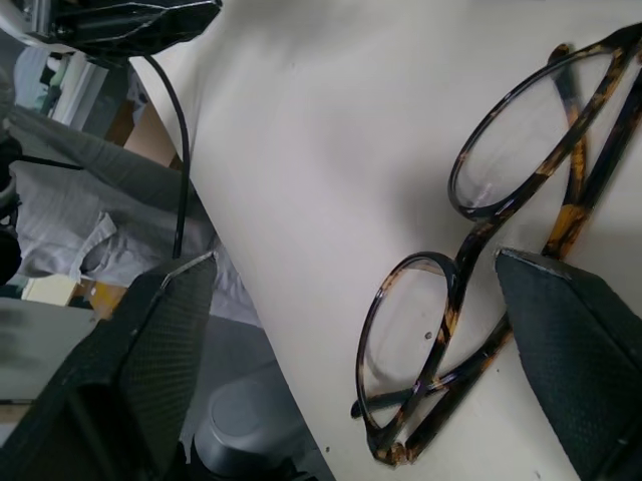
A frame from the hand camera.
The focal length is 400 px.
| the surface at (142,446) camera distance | 6.3 cm. |
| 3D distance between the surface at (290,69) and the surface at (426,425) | 21.5 cm. |
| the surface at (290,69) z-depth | 24.9 cm. |
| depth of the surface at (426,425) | 12.1 cm. |
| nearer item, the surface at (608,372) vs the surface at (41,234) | The surface at (608,372). |
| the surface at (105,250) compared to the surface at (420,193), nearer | The surface at (420,193). |
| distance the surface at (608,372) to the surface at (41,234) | 72.1 cm. |
